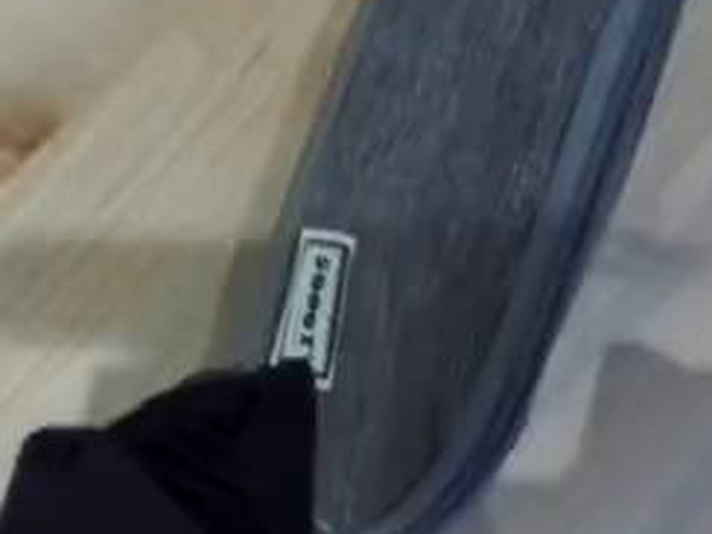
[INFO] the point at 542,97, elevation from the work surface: 3.7 inches
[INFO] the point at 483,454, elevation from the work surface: 3.3 inches
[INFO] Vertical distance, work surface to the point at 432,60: 2.6 inches
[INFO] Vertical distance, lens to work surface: 11.7 inches
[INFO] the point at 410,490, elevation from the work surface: 2.7 inches
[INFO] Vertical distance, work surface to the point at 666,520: 0.0 inches
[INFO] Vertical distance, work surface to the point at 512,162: 3.6 inches
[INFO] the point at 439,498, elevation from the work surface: 2.9 inches
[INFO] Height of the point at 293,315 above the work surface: 1.7 inches
